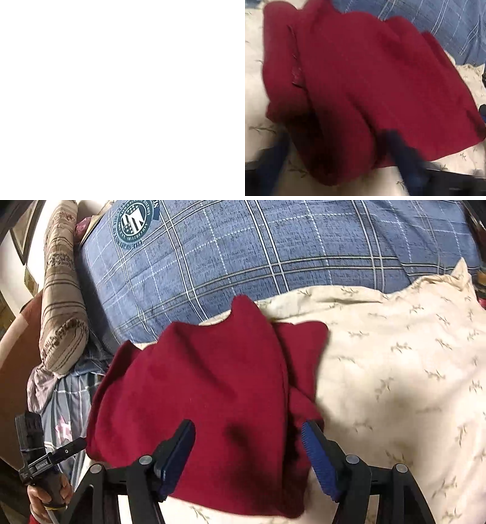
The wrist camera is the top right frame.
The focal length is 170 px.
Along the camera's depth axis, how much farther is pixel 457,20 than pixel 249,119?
It's 13.9 centimeters farther away.
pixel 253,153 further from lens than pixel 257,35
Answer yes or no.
No
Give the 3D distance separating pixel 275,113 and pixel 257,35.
Around 11.7 centimeters.
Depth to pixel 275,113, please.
I'd estimate 12.6 centimeters.
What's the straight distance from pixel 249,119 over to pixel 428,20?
It's about 28.0 centimeters.
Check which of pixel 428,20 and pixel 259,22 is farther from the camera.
Pixel 428,20 sits farther back.
